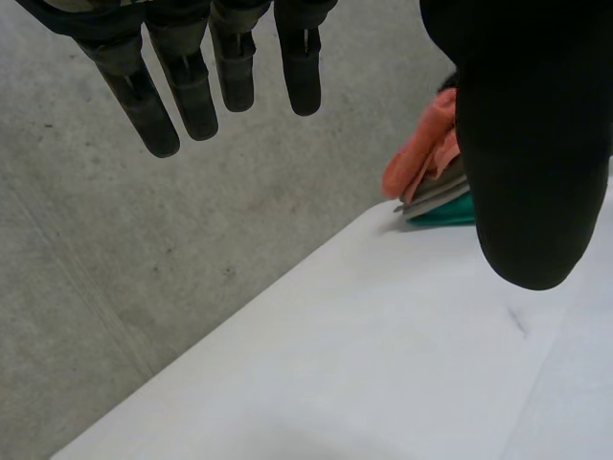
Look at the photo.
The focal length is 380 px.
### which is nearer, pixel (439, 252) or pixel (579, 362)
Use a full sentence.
Looking at pixel (439, 252) and pixel (579, 362), what sits nearer the lens is pixel (579, 362).

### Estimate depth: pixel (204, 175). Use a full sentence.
By my estimate, pixel (204, 175) is 71.3 cm from the camera.

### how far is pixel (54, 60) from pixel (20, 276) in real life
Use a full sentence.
A string stretched from pixel (20, 276) to pixel (54, 60) would measure 33.4 cm.

